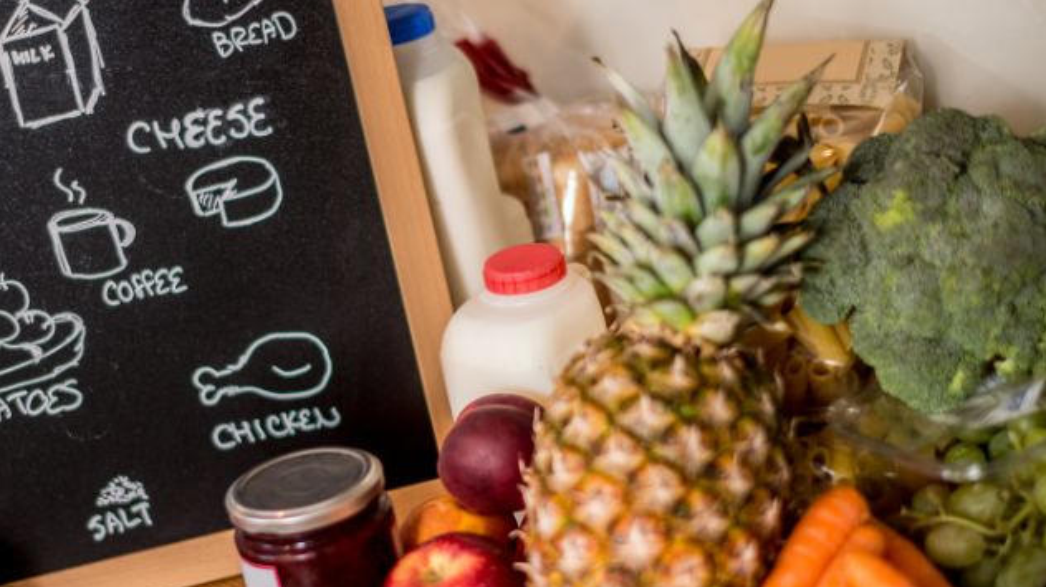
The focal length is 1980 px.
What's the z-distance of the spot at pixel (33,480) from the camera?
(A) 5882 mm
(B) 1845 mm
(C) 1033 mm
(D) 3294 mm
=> C
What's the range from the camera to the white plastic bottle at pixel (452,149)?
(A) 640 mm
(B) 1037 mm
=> B
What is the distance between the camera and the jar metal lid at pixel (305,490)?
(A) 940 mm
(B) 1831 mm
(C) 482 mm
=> A
